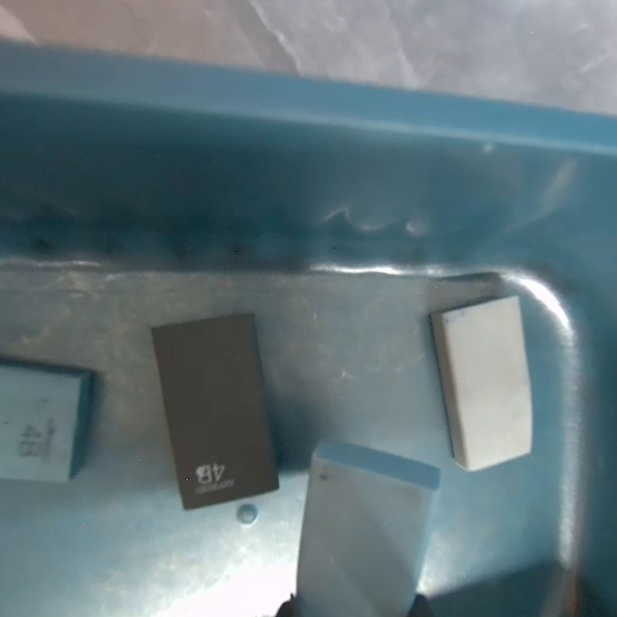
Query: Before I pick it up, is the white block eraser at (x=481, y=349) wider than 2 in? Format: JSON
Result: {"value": false}
